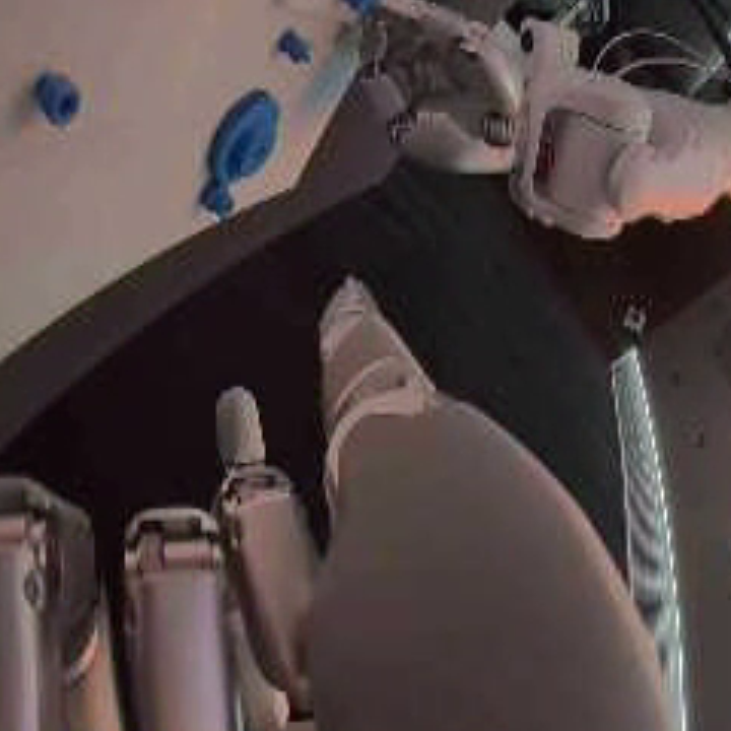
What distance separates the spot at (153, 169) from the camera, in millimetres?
I'd estimate 221 millimetres.
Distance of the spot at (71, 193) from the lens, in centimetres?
Roughly 16.9 centimetres.
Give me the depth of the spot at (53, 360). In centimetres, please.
That's 24.9 centimetres.
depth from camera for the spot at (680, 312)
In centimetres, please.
I'd say 224.4 centimetres.
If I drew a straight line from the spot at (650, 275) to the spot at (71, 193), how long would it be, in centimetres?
290.5 centimetres or so.
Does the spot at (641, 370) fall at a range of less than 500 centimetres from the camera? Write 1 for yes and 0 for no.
1
